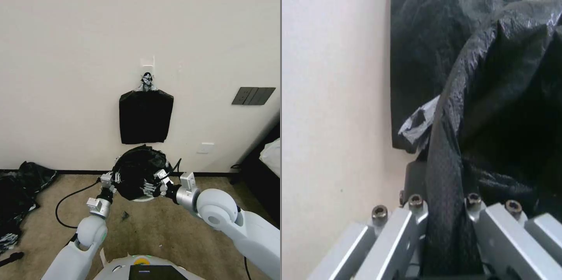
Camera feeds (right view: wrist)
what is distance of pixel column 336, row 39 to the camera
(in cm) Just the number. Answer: 30.5
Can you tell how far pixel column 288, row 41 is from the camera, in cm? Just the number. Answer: 28.8
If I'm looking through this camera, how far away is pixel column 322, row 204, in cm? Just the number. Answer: 38.5
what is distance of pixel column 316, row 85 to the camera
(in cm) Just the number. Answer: 31.4
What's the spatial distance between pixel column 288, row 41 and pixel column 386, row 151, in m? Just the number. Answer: 0.212
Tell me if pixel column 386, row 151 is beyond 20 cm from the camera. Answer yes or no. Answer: Yes
